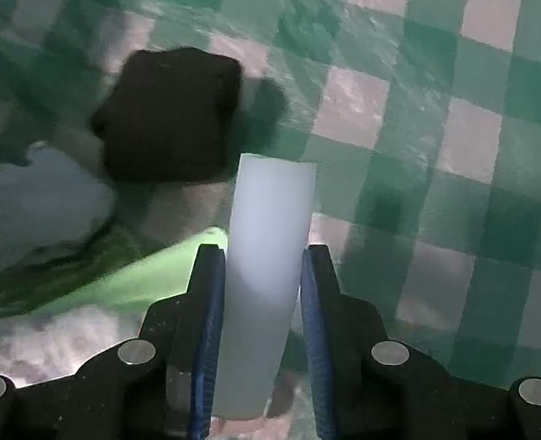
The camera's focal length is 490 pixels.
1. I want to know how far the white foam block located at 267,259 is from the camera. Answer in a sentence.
By my estimate, the white foam block located at 267,259 is 117 mm from the camera.
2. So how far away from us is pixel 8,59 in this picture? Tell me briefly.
Pixel 8,59 is at a depth of 223 mm.
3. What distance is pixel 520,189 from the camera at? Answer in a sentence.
From where the picture was taken, pixel 520,189 is about 209 mm away.
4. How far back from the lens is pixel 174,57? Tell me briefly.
Pixel 174,57 sits 182 mm from the camera.
